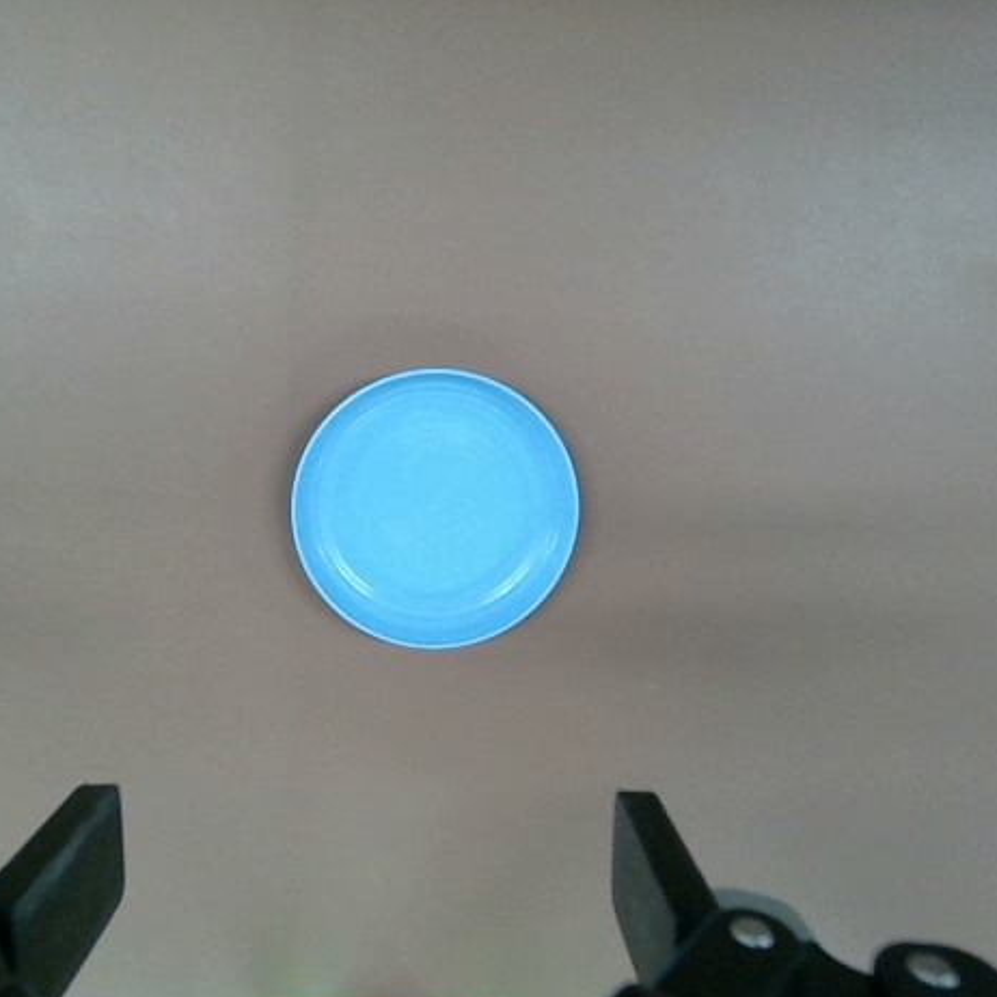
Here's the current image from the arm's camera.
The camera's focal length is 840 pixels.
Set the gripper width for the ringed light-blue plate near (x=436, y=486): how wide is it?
200 mm

